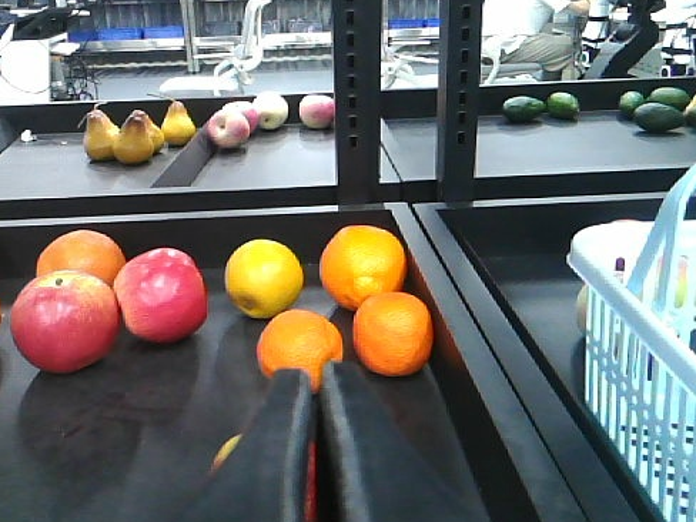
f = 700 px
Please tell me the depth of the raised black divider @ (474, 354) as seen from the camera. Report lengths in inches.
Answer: 21.8 in.
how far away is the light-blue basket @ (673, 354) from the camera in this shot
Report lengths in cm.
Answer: 39.3 cm.
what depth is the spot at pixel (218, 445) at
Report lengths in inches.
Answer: 21.9 in.
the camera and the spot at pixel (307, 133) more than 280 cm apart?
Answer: No.
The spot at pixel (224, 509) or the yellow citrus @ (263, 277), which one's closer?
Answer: The spot at pixel (224, 509).
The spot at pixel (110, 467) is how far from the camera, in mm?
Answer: 533 mm.
